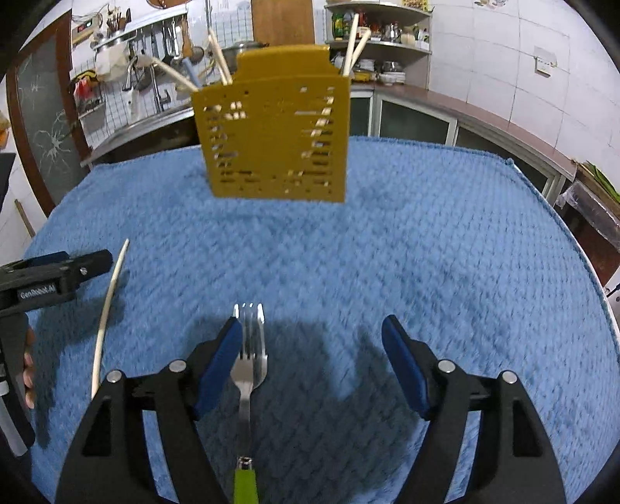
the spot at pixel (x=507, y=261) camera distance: 18.0 centimetres
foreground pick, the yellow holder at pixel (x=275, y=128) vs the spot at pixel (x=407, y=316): the spot at pixel (x=407, y=316)
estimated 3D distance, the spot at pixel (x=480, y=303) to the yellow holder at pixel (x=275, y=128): 23.2 centimetres
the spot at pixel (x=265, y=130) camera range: 19.8 centimetres
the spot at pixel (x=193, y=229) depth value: 22.2 centimetres
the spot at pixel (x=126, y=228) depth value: 23.2 centimetres
